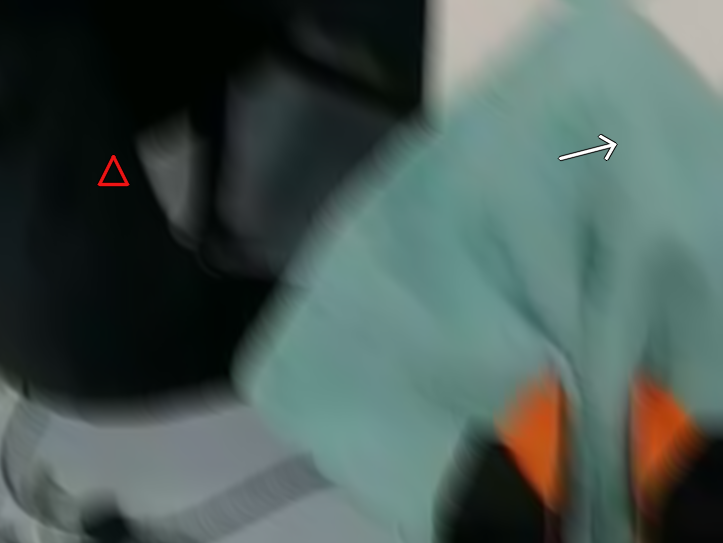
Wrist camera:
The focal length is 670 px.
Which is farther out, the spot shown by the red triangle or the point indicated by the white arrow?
My answer is the spot shown by the red triangle.
